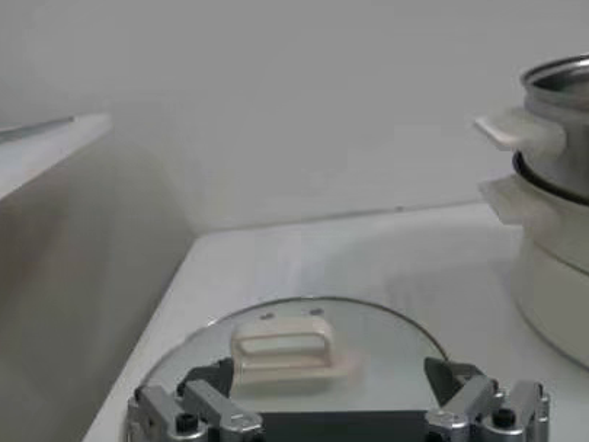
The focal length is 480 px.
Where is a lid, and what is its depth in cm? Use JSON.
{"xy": [327, 355], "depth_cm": 39.0}
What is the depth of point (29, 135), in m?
0.511
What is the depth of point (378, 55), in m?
0.639
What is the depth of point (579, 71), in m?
0.456
